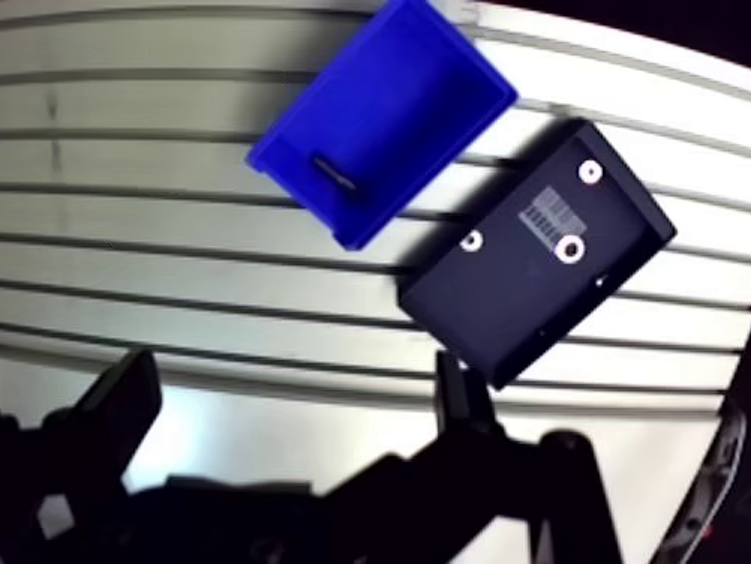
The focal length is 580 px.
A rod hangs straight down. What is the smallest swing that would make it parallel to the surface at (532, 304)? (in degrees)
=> 89°.
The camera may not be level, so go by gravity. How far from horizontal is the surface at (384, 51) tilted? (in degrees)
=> 3°.
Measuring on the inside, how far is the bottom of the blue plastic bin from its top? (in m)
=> 0.071 metres.
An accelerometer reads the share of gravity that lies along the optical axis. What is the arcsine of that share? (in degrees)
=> 66°.
